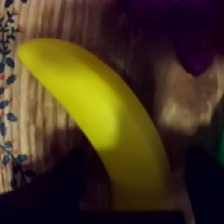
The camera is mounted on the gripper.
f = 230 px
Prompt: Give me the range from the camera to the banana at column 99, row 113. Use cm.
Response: 9.9

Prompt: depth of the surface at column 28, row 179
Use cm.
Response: 13.5

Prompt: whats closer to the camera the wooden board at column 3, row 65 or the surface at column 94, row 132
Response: surface at column 94, row 132

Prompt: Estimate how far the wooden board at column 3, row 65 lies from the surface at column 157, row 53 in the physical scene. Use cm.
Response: 9.2

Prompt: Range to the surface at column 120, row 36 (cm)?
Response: 12.7

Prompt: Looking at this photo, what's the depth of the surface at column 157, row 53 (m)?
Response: 0.127

